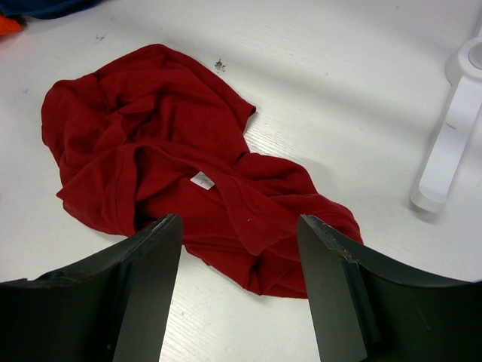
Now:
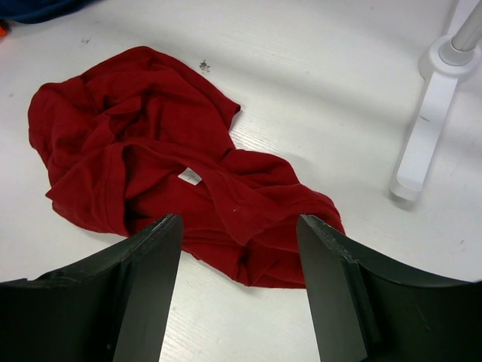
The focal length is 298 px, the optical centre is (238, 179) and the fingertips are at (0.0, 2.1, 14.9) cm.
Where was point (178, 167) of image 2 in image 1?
[190, 170]
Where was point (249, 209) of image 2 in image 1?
[264, 218]
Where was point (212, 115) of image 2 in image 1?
[226, 117]
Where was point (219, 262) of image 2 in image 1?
[230, 269]
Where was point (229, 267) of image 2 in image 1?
[240, 275]
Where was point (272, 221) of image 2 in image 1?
[288, 232]
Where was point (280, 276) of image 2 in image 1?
[292, 286]
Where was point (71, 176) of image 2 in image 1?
[83, 176]
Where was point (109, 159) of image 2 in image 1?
[121, 160]
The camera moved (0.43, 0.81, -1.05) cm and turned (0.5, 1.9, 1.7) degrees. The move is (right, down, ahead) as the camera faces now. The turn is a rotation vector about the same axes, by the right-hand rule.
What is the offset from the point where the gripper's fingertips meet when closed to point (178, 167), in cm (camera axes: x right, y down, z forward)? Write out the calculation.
In image 1: (190, 170)
Lens distortion: small
With the camera's turn undone = (190, 170) rotated by (-0.5, -1.9, -1.7) degrees = (180, 174)
Disparity in y = 174 − 167 = 7 px, too small to triangulate
Depth by eye ≈ 32.0 cm
Right of the camera = (x − centre x) × depth / focal length = (178 − 238) × 32.0 / 298 = -6.4 cm
Down from the camera = (y − centre y) × depth / focal length = (167 − 179) × 32.0 / 298 = -1.3 cm
From the fingertips = (right, down, depth) − fingertips = (-6.4, -1.3, 32.0) − (0.0, 2.1, 14.9) = (-6.4, -3.4, 17.1) cm
Is that point where the fingertips would close? no
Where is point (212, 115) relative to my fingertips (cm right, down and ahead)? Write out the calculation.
In image 1: (226, 117)
Lens distortion: small
With the camera's turn undone = (226, 117) rotated by (-0.5, -1.9, -1.7) degrees = (214, 120)
Disparity in y = 120 − 115 = 5 px, too small to triangulate
Depth by eye ≈ 37.8 cm
Right of the camera = (x − centre x) × depth / focal length = (212 − 238) × 37.8 / 298 = -3.3 cm
Down from the camera = (y − centre y) × depth / focal length = (115 − 179) × 37.8 / 298 = -8.1 cm
From the fingertips = (right, down, depth) − fingertips = (-3.3, -8.1, 37.8) − (0.0, 2.1, 14.9) = (-3.3, -10.2, 22.9) cm
Is that point where the fingertips would close? no
